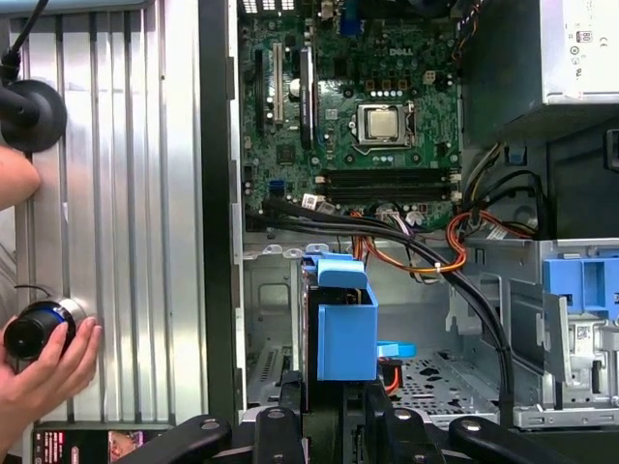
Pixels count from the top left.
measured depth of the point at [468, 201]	16.5 in
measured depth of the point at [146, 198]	17.5 in
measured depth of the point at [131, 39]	17.4 in
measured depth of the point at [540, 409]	11.3 in
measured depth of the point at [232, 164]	10.9 in
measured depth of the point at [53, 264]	17.4 in
